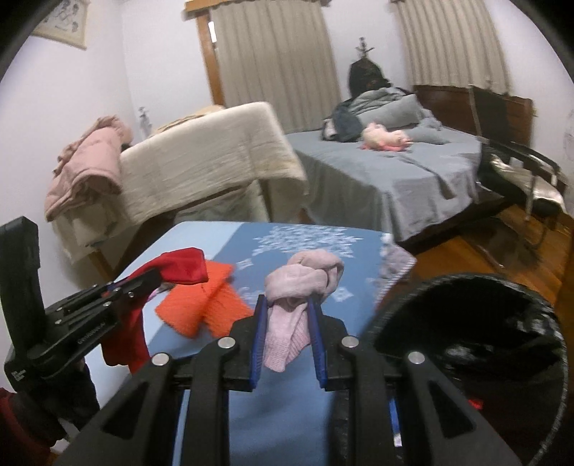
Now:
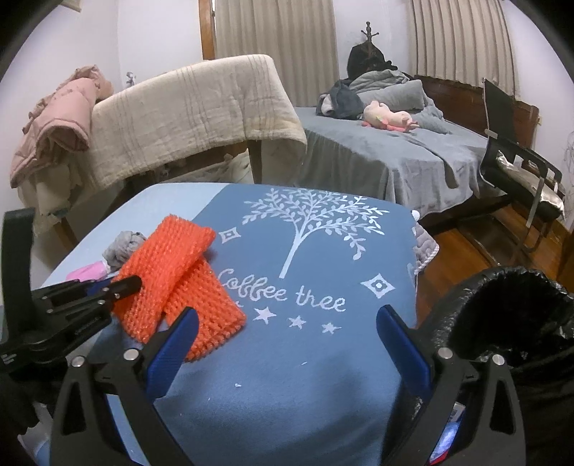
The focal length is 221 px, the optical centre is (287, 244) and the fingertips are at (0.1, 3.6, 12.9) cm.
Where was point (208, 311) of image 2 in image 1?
[233, 315]
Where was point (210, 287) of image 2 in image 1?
[233, 299]
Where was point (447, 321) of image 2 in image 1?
[384, 317]
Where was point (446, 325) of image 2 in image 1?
[382, 321]
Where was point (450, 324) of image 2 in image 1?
[384, 323]
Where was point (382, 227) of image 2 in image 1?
[354, 252]
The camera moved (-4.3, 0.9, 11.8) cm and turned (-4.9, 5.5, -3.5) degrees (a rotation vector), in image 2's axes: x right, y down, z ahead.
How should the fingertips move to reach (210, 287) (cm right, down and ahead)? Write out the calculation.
In image 1: (233, 299)
Lens distortion: small
Without the rotation = (233, 299) rotated by (4.9, -5.5, 3.5) degrees = (208, 277)
Shift in y = 277 - 287 = -10 px
Pixels from centre = 277 - 244 = 33 px
Depth = (focal length * move down - pixels from centre * move ahead) / shift = (221 * 0.9 - 33 * 11.8) / (-10) = (198.9 - 389.4) / (-10) = -190.5 / (-10) = 19.1 cm
Right of the camera ~ -7.0 cm
Down from the camera ~ 4.0 cm
Offset = (right, down, depth) - fingertips = (-7.0, 4.0, 19.1) - (0.1, 3.6, 12.9) = (-7.1, 0.4, 6.2) cm
Between the fingers? no
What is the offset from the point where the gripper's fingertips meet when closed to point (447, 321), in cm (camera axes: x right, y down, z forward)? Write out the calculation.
In image 1: (384, 317)
Lens distortion: too large to triangulate
Depth ~ 13.9 cm
Right of the camera ~ 13.3 cm
Down from the camera ~ 6.4 cm
Offset = (right, down, depth) - fingertips = (13.3, 6.4, 13.9) - (0.1, 3.6, 12.9) = (13.2, 2.8, 1.0) cm
Between the fingers? no
